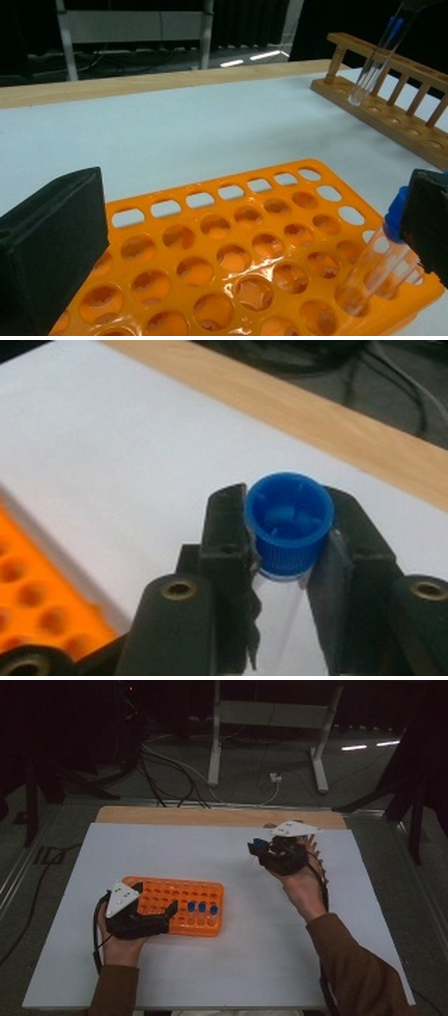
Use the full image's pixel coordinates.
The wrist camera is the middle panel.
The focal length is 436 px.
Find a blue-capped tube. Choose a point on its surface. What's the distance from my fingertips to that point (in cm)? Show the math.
Where the fingertips would meet: at (269, 524), depth ~ 11.2 cm
Blue-capped tube: at (288, 523), depth ~ 9.9 cm
Ahead = object depth - fingertip depth = 9.9 - 11.2 = -1.3 cm
Right of the fingertips ~ 0.3 cm
Down from the fingertips ~ -0.1 cm
Straight-line distance = sqrt(ahead**2 + right**2 + down**2) = sqrt((-1.3)**2 + 0.3**2 + (-0.1)**2) = 1.3 cm
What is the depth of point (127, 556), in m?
0.306
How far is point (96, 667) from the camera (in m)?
0.062
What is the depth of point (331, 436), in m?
0.426
